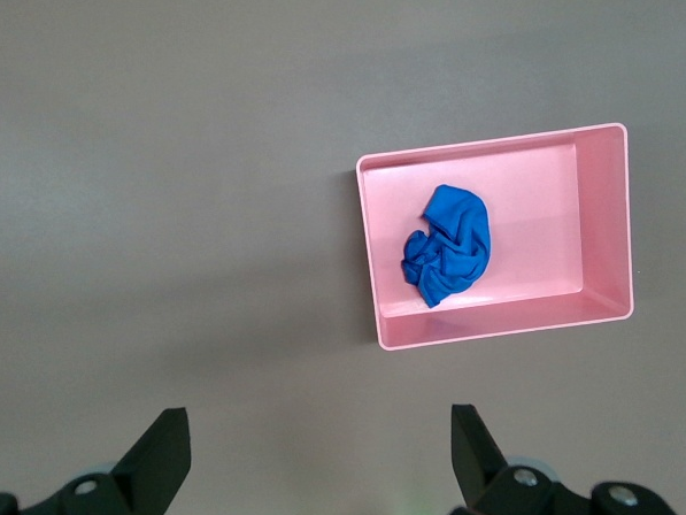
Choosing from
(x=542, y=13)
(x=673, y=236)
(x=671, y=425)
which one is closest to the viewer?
(x=542, y=13)

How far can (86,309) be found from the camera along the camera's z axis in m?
0.654

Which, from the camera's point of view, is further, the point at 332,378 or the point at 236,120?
the point at 332,378

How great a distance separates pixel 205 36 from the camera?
1.925ft

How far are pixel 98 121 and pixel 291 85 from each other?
270 millimetres

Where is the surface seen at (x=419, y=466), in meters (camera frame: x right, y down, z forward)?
(0.120, 0.325, 0.691)

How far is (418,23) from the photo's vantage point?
0.580m

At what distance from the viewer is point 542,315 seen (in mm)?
591

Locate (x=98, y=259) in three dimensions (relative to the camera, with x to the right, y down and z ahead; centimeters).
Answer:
(-35.2, 0.2, 64.1)

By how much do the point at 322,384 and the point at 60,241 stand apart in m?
0.431

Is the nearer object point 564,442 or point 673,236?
point 673,236

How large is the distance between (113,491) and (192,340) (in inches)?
22.97

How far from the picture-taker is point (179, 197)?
0.624 metres

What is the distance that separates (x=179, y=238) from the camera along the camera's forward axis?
0.635 m

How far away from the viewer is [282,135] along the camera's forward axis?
1.994ft

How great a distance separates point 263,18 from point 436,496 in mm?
745

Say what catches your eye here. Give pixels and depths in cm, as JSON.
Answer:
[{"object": "pink bin", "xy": [379, 256], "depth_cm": 63.8}, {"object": "blue cloth", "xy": [446, 246], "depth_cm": 59.1}]

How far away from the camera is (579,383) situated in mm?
664
